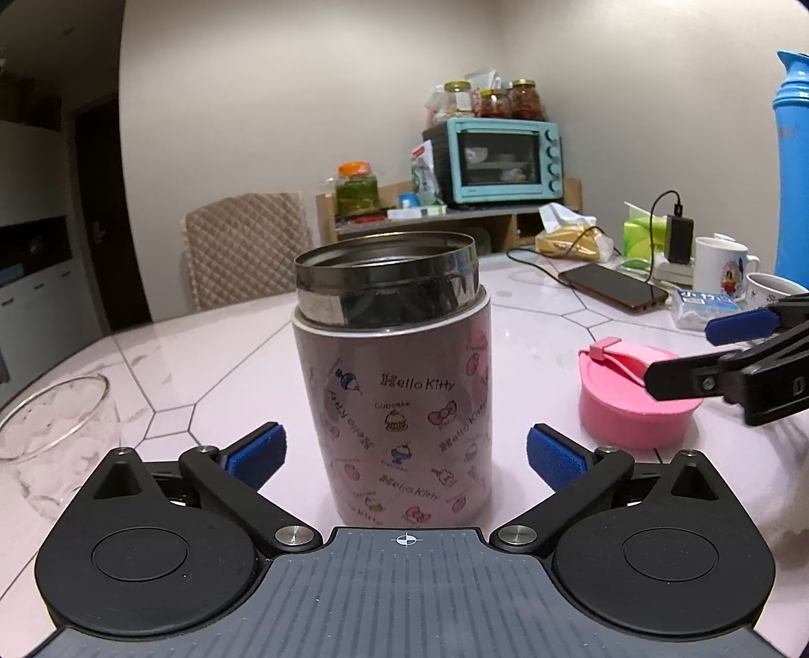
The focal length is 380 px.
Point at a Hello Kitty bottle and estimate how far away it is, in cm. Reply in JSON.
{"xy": [392, 314], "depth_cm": 12.4}
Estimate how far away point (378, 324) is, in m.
0.124
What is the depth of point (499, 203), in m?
1.210
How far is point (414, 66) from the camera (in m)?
1.214
